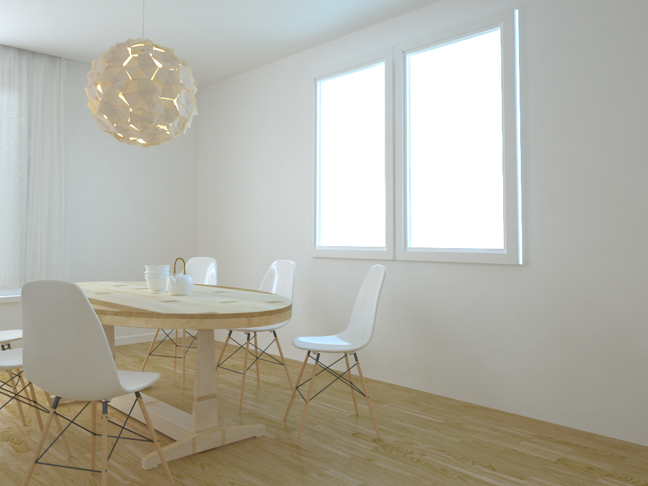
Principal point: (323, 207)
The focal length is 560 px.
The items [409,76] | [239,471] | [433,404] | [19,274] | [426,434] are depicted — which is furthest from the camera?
[19,274]

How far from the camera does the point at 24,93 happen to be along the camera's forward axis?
492 cm

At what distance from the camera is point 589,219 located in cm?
310

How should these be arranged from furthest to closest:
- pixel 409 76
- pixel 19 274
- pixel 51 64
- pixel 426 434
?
pixel 51 64 → pixel 19 274 → pixel 409 76 → pixel 426 434

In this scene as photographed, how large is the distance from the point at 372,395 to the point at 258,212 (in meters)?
2.20

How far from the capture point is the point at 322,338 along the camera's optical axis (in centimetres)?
328

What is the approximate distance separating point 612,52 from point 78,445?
11.4ft

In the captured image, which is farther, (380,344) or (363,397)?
(380,344)

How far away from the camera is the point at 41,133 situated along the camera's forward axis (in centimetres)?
501

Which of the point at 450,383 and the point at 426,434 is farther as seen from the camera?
the point at 450,383

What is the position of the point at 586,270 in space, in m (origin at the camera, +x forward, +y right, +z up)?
(3.10, 1.46, -0.35)

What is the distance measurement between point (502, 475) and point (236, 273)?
11.5 ft

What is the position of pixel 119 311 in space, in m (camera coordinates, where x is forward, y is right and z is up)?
(2.49, -0.91, -0.46)

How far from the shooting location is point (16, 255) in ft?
15.7

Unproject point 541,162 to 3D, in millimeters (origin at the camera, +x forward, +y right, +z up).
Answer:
(3317, 1287, 265)

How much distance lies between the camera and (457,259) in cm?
365

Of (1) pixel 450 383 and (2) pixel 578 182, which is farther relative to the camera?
(1) pixel 450 383

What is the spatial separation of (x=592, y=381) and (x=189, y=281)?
7.53 feet

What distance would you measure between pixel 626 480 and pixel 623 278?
1.00m

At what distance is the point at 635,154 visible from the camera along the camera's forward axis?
2947mm

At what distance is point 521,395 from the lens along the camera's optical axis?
335 cm

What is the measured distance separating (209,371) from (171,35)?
2909 millimetres

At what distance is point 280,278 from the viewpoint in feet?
13.0
